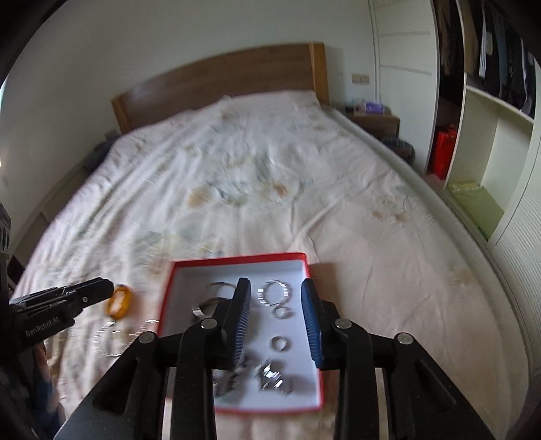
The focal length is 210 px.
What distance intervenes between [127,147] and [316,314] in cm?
157.4

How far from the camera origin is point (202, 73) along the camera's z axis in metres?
1.210

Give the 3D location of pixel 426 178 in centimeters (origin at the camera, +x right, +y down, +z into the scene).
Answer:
(104.1, -36.1, 113.7)

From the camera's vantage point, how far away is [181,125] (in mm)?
1079

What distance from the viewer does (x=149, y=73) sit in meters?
1.109

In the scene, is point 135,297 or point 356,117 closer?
point 135,297

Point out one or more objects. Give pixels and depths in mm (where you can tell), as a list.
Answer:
- red box [300, 344]: 231 mm
- nightstand [375, 122]: 1274 mm
- silver chain [109, 338]
- wooden headboard [216, 91]: 1324 mm
- red bag [442, 149]: 954 mm
- amber bangle [119, 302]

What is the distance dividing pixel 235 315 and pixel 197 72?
5.877 feet

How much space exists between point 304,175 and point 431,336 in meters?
0.429

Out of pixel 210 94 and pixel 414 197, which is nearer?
pixel 414 197

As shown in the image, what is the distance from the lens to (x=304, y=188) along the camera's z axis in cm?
45.0

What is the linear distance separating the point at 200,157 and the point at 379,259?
0.669 m

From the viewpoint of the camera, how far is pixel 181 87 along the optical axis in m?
1.254

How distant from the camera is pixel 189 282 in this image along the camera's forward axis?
1.001 feet

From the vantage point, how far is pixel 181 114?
1.265m

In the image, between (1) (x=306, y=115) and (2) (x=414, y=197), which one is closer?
(2) (x=414, y=197)

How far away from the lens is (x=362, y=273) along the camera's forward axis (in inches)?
10.69

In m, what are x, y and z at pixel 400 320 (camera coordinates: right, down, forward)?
(0.158, 0.113, 0.213)
